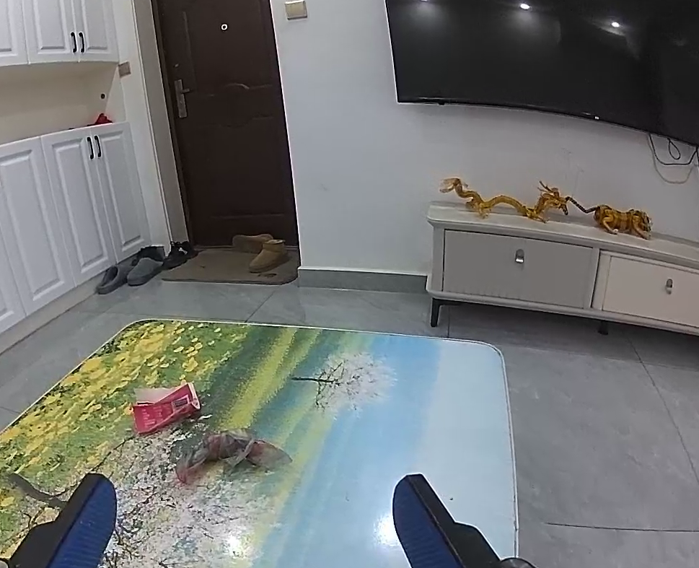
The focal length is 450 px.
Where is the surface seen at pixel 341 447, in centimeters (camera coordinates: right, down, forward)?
(-0.5, 15.5, 40.4)

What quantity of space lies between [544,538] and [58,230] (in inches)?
91.26

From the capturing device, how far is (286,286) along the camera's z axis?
209.1 cm

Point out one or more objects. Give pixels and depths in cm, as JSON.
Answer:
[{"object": "pink-red carton", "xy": [166, 408], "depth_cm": 43.1}, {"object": "brown entrance door", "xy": [223, 115], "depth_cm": 249.6}, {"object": "low table", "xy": [407, 440], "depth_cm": 41.3}, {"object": "crumpled wrapper", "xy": [226, 451], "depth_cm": 37.6}]

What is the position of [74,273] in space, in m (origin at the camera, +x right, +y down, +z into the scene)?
(-1.408, -0.105, 2.000)

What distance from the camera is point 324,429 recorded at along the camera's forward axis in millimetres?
430

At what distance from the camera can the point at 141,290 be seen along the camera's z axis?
216.5cm

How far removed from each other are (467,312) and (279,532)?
155.7 cm

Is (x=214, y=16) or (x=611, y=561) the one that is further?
(x=214, y=16)

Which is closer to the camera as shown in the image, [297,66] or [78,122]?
[297,66]

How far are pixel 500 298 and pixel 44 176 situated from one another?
2.095 meters

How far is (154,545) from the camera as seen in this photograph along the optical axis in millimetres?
283

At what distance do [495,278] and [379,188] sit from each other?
616mm

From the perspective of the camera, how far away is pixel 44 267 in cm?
179.2

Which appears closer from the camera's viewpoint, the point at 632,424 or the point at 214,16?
the point at 632,424

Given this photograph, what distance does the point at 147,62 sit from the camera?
228.9 cm

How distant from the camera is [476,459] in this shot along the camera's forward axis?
0.384 metres

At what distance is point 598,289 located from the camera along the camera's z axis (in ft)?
4.818
